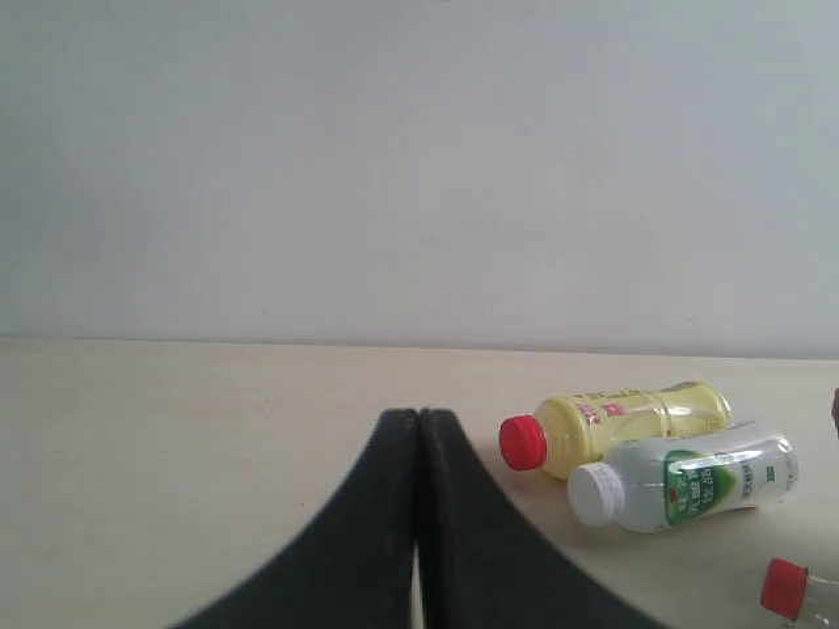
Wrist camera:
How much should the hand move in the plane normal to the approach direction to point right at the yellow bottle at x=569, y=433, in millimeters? right by 114; down by 204
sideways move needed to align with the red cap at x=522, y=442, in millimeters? right by 78
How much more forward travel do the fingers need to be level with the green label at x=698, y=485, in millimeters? 269
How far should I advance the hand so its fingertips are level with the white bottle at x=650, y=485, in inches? 10.3
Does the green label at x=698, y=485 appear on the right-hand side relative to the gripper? yes
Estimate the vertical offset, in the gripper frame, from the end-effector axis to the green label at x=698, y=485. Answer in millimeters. down by 213
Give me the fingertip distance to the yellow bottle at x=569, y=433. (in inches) 15.5
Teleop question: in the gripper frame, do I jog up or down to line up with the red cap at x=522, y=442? down
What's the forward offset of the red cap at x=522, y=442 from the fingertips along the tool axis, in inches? 12.5
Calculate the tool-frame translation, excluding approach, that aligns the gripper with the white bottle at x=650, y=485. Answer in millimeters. right by 155; down by 207
